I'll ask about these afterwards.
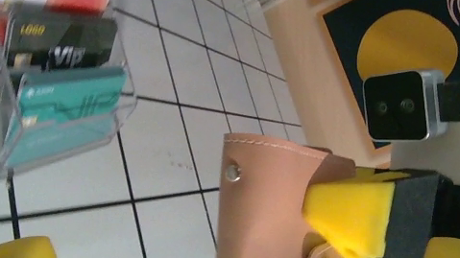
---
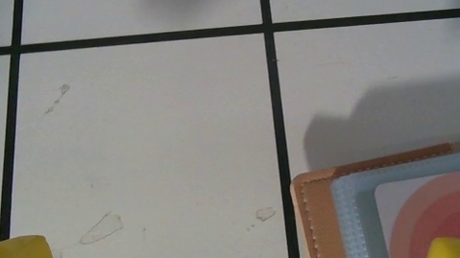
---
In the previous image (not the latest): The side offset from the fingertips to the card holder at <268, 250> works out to 1.2 cm right.
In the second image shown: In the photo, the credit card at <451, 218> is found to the right of the gripper.
